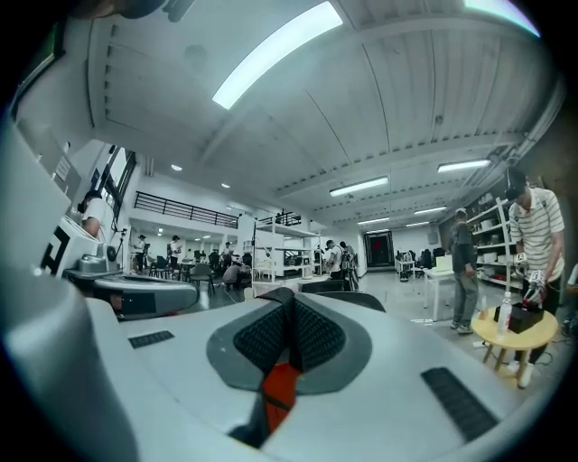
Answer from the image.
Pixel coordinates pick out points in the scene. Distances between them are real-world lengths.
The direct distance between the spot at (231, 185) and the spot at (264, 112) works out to 1.68 m.
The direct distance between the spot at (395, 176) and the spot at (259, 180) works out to 3.12 m.
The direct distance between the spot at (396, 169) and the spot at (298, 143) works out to 2.12 m.
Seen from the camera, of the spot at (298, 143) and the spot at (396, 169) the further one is the spot at (396, 169).
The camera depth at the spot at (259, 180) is 2.97 m.
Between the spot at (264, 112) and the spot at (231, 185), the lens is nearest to the spot at (264, 112).
